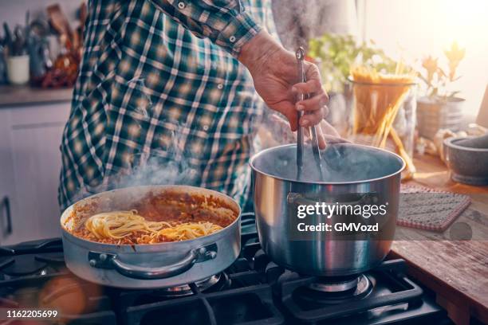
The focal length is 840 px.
the spaghetti in pan at 153,220 overall length	1 ft
farther from viewpoint the glass jar at 385,118 vs the metal tongs at 300,129	the glass jar
object length the kitchen utensil at 150,256	1 ft
the kitchen utensil at 150,256 depth estimate	4 ft
depth reading for the spaghetti in pan at 153,220	5 ft
